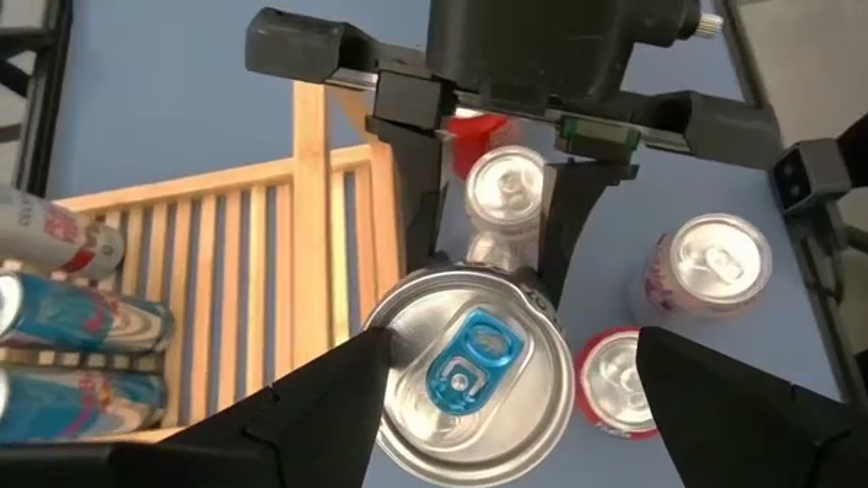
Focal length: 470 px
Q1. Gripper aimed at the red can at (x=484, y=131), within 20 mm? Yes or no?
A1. no

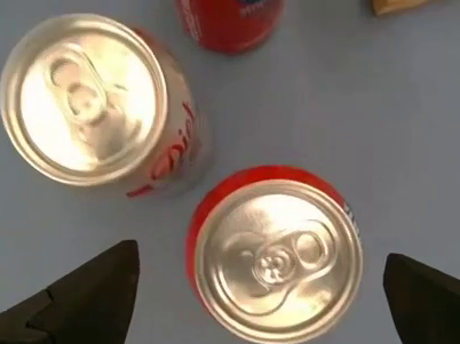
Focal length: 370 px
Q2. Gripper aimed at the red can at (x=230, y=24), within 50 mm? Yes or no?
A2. no

